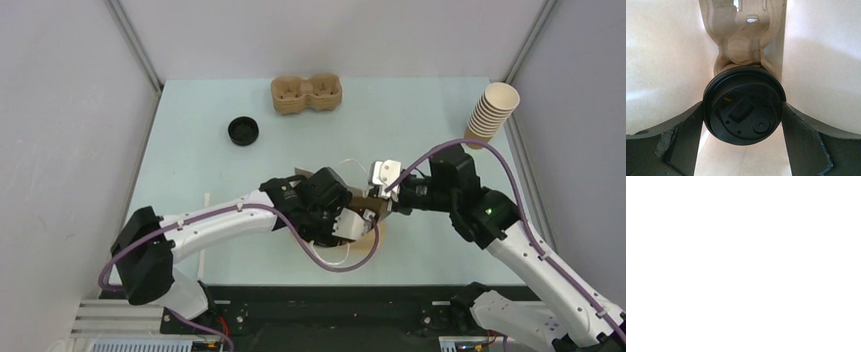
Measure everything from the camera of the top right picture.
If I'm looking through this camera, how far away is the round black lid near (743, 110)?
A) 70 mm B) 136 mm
B)
